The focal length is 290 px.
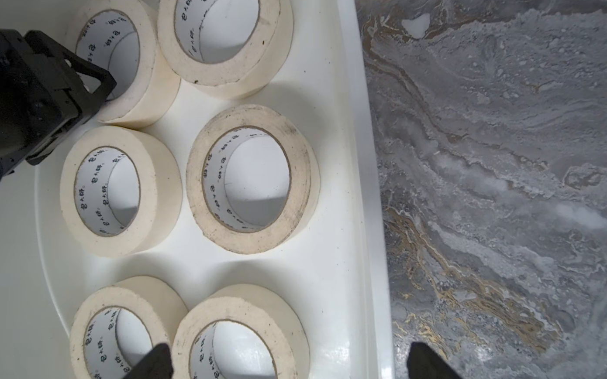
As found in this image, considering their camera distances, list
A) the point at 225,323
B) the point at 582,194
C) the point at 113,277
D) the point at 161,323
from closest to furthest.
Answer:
the point at 582,194 → the point at 161,323 → the point at 225,323 → the point at 113,277

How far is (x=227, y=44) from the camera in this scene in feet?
0.94

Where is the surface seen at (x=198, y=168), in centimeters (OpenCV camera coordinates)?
(-9.1, -1.7, 24.9)

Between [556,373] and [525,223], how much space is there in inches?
4.08

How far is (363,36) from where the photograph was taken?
256mm

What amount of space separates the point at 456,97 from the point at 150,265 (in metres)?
0.32

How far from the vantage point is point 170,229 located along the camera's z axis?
288mm

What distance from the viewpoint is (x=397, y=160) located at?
24.8 cm

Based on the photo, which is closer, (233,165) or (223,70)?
(223,70)

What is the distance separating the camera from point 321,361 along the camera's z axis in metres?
0.25

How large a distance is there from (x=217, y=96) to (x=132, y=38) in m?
0.13

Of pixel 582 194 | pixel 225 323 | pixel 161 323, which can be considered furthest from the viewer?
pixel 225 323

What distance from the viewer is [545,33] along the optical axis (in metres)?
0.23

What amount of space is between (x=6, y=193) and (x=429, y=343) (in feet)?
1.30

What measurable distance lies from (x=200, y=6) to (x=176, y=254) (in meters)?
0.23

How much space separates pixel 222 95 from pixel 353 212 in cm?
15.4

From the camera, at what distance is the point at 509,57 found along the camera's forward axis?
23.1cm

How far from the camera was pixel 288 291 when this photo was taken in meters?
0.26

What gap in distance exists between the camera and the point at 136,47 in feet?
1.02

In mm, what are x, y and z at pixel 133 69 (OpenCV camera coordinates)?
(-183, -120, 311)

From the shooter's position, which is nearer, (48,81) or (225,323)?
(48,81)

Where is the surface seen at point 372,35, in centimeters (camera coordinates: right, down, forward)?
(5.8, -12.2, 25.4)
